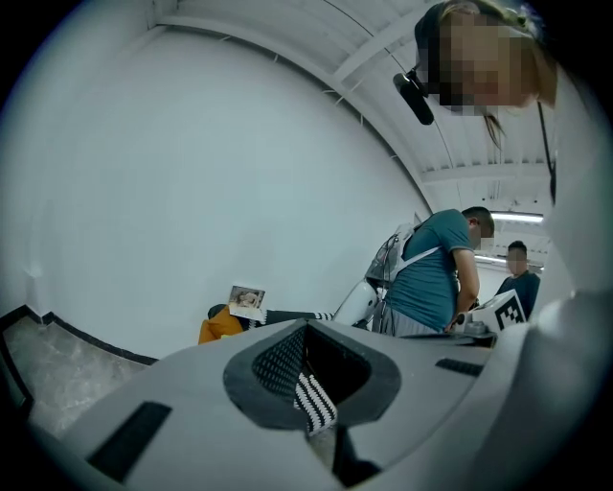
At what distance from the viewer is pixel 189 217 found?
27.20 inches

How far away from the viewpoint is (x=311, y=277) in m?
1.136

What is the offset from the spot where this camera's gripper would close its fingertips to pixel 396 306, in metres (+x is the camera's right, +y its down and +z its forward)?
(0.431, 0.237, 0.501)

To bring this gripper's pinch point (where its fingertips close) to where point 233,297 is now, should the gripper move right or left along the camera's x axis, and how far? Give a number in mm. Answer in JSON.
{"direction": "left", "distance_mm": 456}

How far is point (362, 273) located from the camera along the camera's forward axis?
1.457 m

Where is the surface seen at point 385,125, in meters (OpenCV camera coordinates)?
(0.933, -1.430, 1.272)

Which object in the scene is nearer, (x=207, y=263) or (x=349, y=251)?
(x=207, y=263)

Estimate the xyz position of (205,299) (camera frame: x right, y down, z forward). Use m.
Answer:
(-0.621, 0.326, 0.763)

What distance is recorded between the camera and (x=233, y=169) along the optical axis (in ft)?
2.584

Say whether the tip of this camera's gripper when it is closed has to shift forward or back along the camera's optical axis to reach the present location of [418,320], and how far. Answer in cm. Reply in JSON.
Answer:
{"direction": "forward", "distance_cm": 40.5}

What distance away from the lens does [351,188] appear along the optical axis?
128.6 cm

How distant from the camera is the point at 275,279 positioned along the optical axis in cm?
98.6

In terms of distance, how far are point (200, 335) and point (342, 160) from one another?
167.8cm

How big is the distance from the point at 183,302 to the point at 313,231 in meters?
1.015

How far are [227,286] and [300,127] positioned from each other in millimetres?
1309

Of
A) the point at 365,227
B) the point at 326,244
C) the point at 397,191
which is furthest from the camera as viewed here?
the point at 397,191

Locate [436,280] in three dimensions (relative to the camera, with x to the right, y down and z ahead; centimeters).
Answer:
(59.6, 15.4, 52.2)

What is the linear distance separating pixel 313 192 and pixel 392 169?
1405 millimetres

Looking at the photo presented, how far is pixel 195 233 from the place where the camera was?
71.9cm

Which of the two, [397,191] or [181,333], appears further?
[397,191]

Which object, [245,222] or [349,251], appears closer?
[245,222]

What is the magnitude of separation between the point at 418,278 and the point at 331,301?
2.720ft

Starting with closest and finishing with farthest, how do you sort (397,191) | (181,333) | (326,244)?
1. (181,333)
2. (326,244)
3. (397,191)

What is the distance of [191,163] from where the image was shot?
25.77 inches

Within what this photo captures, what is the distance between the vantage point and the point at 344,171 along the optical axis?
48.53 inches

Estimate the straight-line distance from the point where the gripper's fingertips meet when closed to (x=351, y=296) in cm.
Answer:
72.7

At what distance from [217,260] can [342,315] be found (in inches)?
30.90
